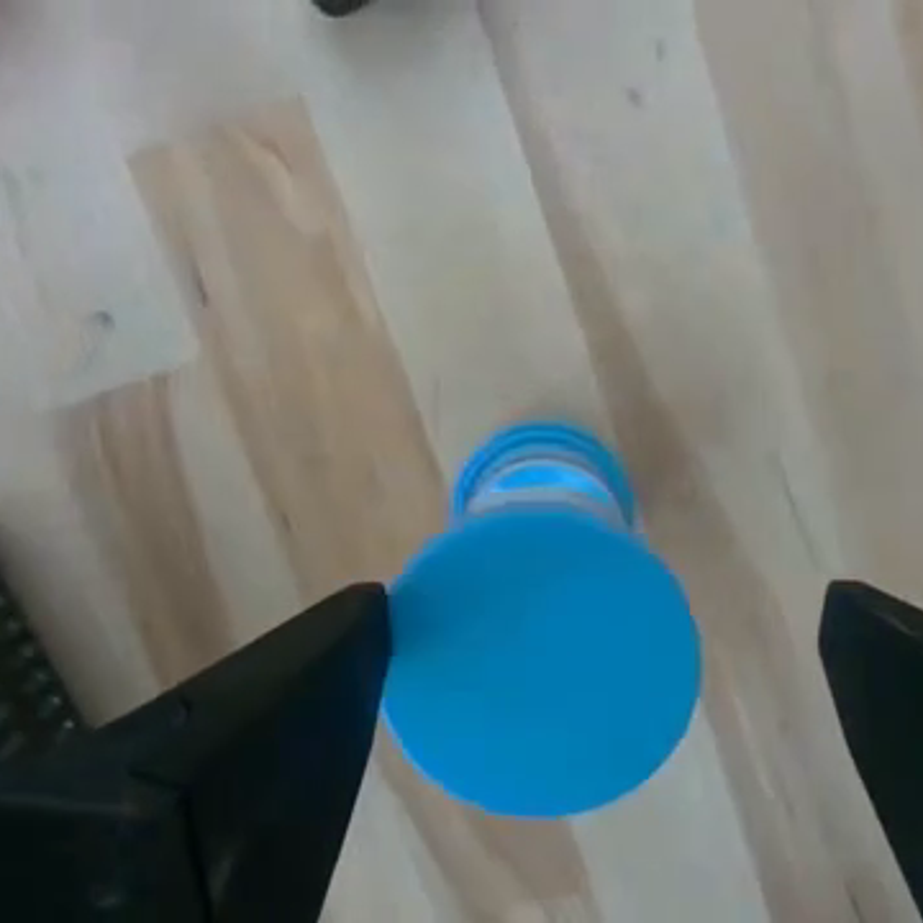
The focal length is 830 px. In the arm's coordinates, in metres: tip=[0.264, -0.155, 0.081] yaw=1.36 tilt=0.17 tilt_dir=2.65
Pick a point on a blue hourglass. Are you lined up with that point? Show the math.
Blue hourglass: at (544, 616)
Spot straight below the gripper: (609, 613)
Offset right in the picture ≈ -0.009 m
Offset up in the picture ≈ 0.001 m
Picture right, in the arm's axes = (cos(yaw), sin(yaw)) = (cos(1.36), sin(1.36)) = (0.209, 0.978)
Picture up, in the arm's axes = (-sin(yaw), cos(yaw)) = (-0.978, 0.209)
Move = offset right × picture right + offset up × picture up = -0.009 × (0.209, 0.978) + 0.001 × (-0.978, 0.209) = (-0.003, -0.009) m
New position = tip + move = (0.264, -0.155) + (-0.003, -0.009) = (0.261, -0.164) m
Distance to move = √((-0.003)² + (-0.009)²) = 0.009 m
Lined up (within 0.02 m)? 0.009 < 0.02, so yes
